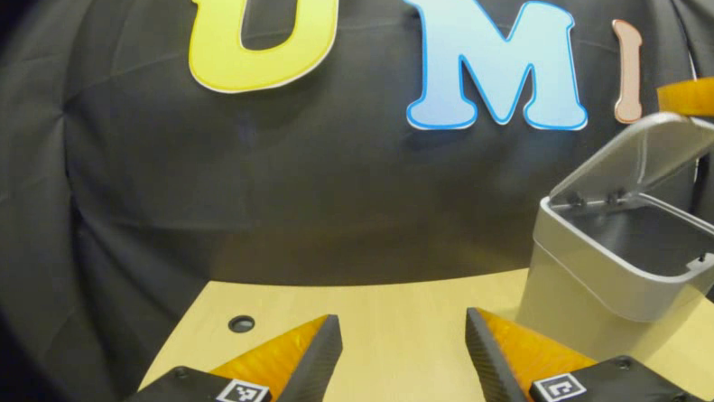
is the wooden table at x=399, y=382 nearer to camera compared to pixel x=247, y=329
yes
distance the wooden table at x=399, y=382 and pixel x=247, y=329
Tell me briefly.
~30 cm
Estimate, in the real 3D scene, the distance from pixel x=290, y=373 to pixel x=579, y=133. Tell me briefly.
approx 63 cm
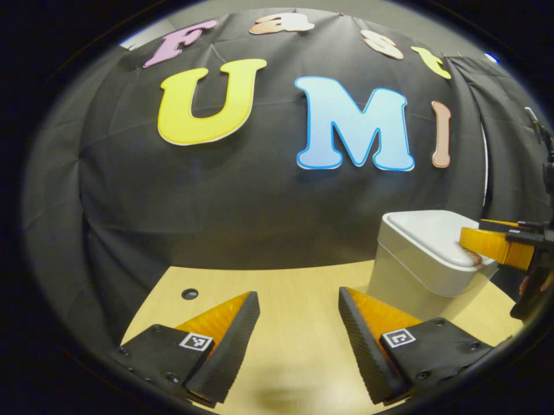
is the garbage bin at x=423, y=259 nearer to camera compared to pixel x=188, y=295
yes
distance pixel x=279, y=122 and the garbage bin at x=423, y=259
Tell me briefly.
~45 cm
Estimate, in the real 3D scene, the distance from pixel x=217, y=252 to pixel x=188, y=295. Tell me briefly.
approx 19 cm
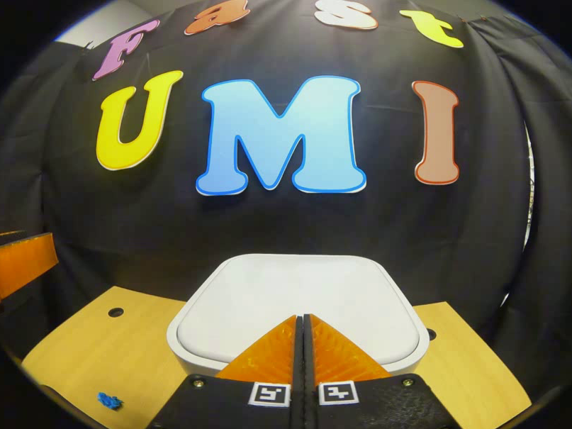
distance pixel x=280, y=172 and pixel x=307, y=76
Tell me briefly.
~24 cm
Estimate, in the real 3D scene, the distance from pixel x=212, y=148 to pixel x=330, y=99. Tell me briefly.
approx 25 cm
